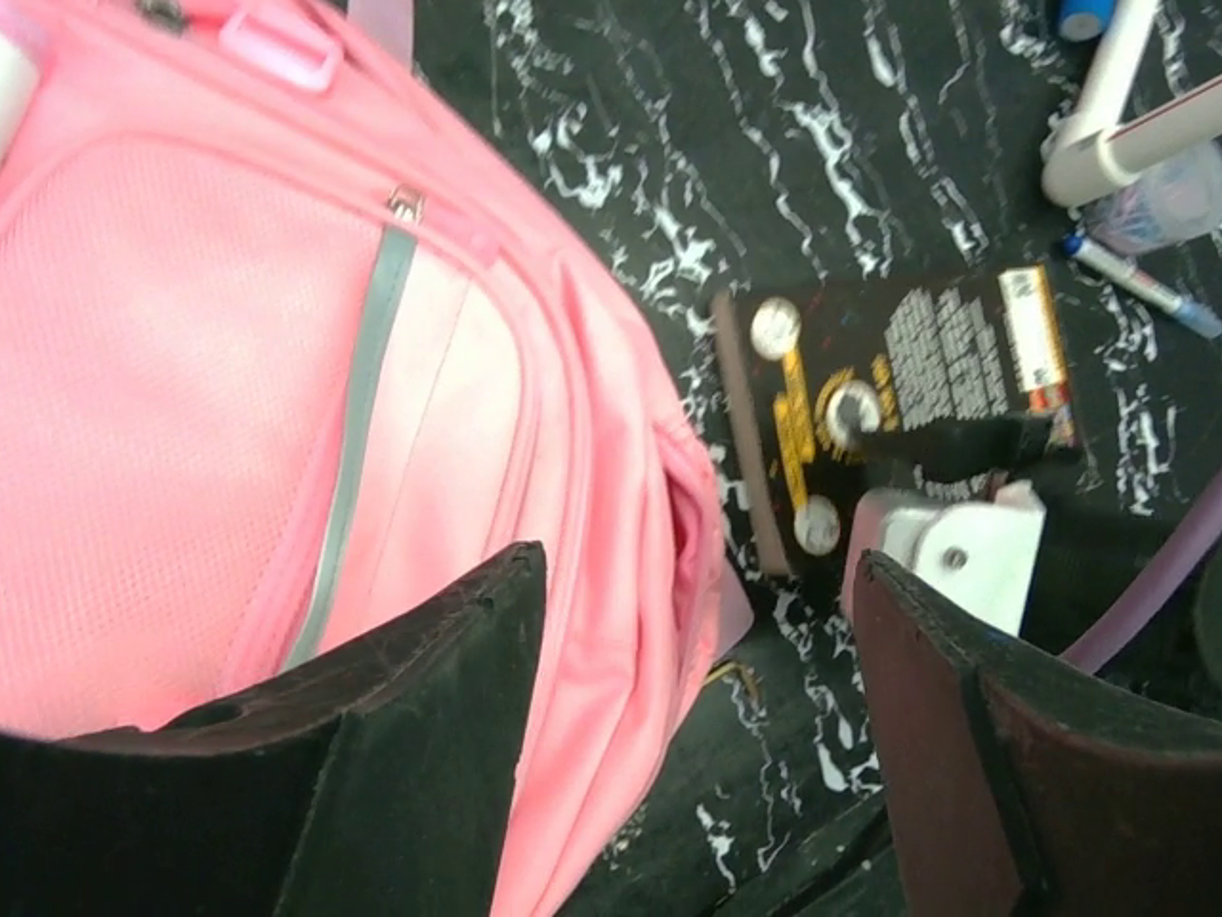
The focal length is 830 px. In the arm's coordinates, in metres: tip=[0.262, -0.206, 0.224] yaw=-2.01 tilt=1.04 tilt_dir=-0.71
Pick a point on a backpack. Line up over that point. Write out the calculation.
Backpack: at (293, 381)
Where the gripper would land: (489, 554)
Offset right in the picture ≈ -0.072 m
Offset up in the picture ≈ 0.050 m
Picture right, in the arm's axes = (cos(yaw), sin(yaw)) = (cos(-2.01), sin(-2.01)) = (-0.425, -0.905)
Picture up, in the arm's axes = (-sin(yaw), cos(yaw)) = (0.905, -0.425)
Move = offset right * picture right + offset up * picture up = -0.072 * (-0.425, -0.905) + 0.050 * (0.905, -0.425) = (0.076, 0.044) m
Target = tip + move = (0.262, -0.206) + (0.076, 0.044) = (0.338, -0.162) m
Length of the move = sqrt(0.076^2 + 0.044^2) = 0.088 m
Lined up already (within 0.02 m)? 0.088 >= 0.02, so no
